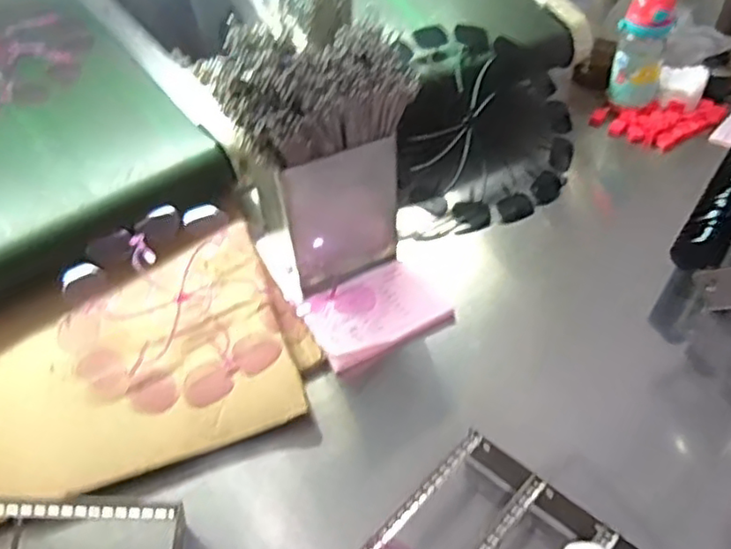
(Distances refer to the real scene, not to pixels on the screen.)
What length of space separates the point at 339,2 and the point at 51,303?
0.513 m

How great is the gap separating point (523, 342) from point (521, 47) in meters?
0.653

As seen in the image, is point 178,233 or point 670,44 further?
point 670,44

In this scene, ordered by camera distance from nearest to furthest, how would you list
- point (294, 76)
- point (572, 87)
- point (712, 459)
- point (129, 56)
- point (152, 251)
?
point (294, 76), point (152, 251), point (129, 56), point (572, 87), point (712, 459)

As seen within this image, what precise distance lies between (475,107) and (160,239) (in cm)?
50.8

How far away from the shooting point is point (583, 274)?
132.6cm

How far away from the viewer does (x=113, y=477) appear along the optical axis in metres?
0.679

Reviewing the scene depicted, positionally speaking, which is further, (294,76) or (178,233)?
(178,233)

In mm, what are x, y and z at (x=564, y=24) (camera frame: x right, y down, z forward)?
(333, -415, 1089)

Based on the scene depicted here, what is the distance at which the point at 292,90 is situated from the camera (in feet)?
2.075

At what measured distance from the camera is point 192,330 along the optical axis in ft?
2.624

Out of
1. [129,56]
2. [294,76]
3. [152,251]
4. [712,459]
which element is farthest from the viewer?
[712,459]

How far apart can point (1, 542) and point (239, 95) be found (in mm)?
507

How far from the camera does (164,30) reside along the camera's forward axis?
39.65 inches

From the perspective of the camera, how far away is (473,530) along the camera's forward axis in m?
0.679

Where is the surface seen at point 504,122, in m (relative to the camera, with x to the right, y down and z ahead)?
(0.217, -0.235, 1.008)

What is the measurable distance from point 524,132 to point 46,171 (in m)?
0.697

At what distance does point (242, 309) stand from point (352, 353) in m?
0.161

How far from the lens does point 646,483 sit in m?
1.405

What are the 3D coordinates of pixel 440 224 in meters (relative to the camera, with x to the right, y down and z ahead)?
(0.111, -0.072, 0.949)

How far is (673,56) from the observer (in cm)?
111.2

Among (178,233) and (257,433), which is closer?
(257,433)

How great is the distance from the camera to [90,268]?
843mm
